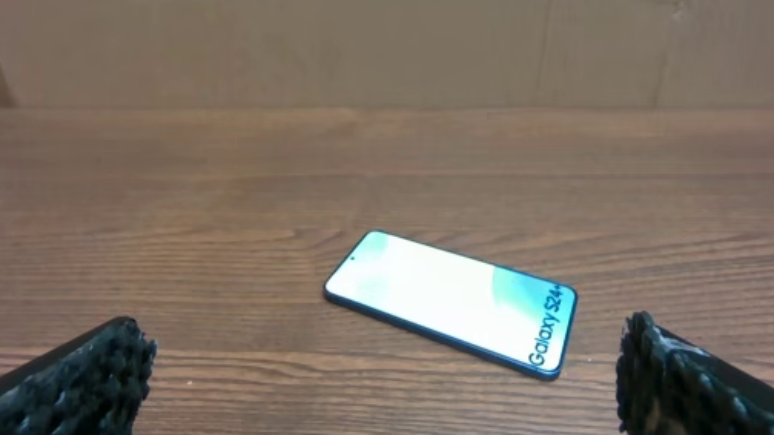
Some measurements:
Give an estimate of the overall length of the phone at pixel column 475, row 305. Round it.
I'd guess 0.16 meters.
